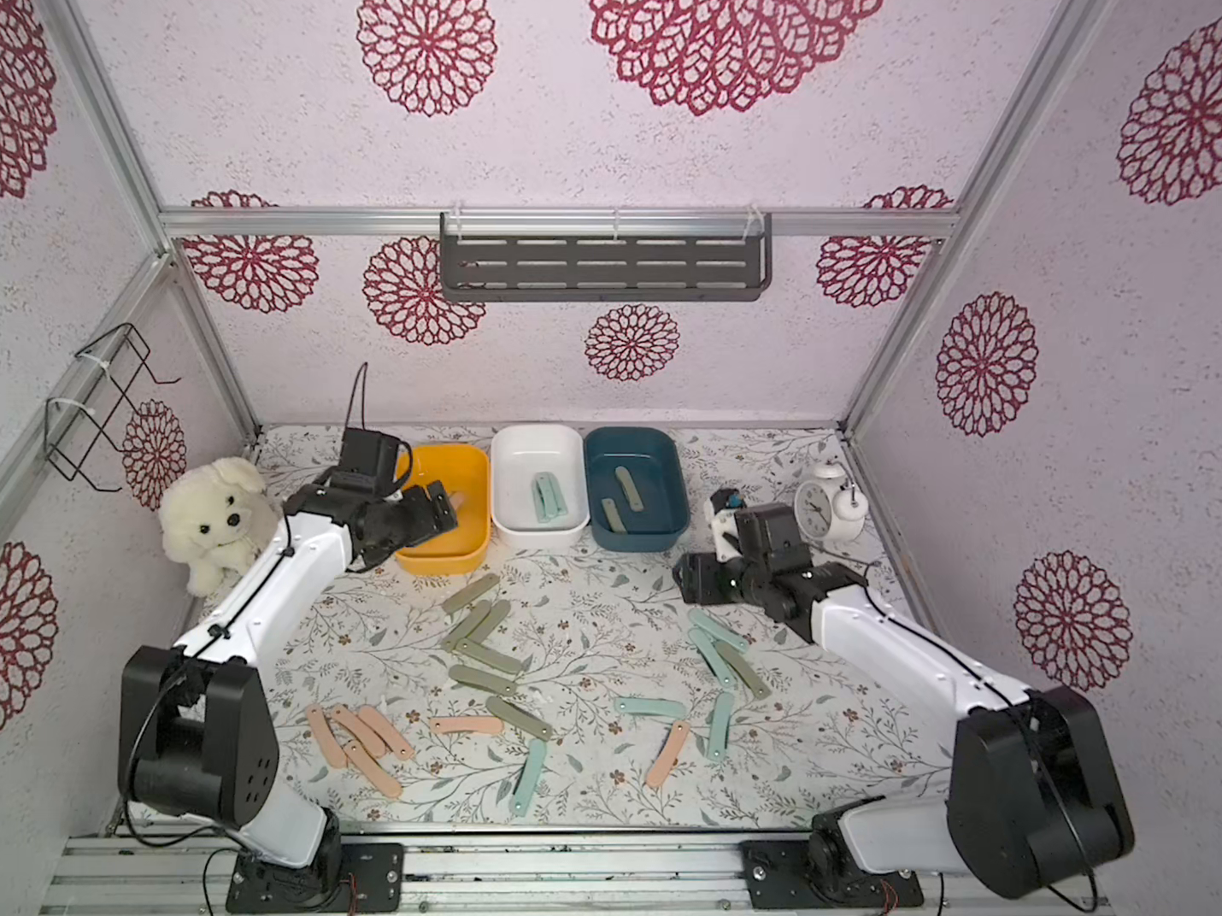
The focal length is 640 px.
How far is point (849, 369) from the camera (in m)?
1.180
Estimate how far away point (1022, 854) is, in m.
0.420
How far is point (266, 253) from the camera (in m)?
1.001
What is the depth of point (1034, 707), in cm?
45.8
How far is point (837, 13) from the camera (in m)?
0.762
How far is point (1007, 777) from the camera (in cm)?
42.4
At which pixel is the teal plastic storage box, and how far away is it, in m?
(655, 460), 1.156 m
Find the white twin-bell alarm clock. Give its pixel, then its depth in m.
(827, 507), 0.985 m
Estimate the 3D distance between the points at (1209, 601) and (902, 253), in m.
0.618
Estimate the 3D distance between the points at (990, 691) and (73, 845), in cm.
100.1
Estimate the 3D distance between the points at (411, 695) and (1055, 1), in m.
1.186
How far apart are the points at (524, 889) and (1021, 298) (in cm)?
100.9
